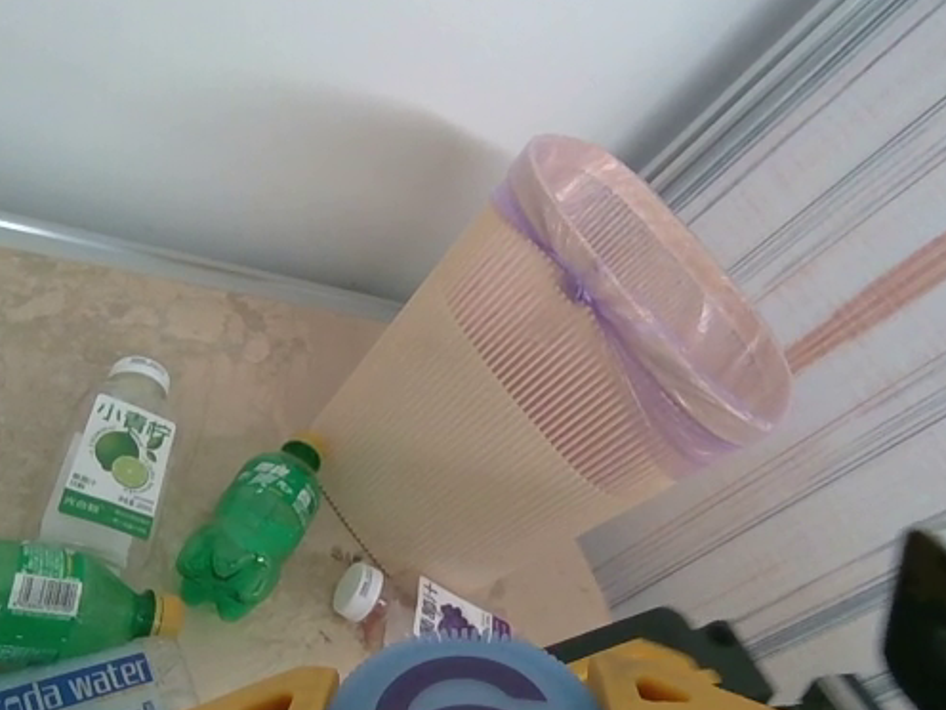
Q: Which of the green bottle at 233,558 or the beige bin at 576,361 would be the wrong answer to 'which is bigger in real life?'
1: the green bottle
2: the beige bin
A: 1
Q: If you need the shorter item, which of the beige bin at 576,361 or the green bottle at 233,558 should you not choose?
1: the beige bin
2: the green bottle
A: 1
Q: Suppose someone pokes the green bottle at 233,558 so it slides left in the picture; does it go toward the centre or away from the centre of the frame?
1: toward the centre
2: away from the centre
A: 2
